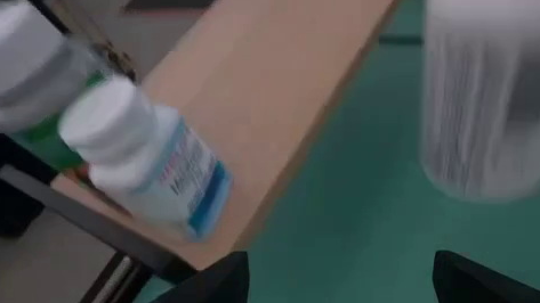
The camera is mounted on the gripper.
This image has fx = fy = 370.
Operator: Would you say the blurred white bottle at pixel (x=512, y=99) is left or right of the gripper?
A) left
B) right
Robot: B
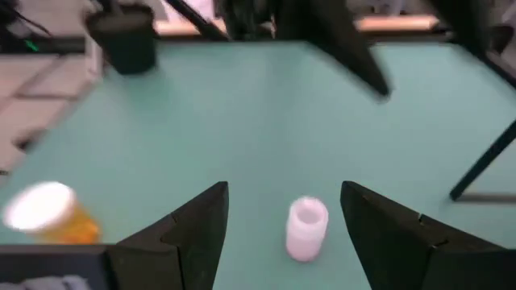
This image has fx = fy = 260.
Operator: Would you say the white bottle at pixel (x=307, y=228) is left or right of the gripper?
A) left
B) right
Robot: B
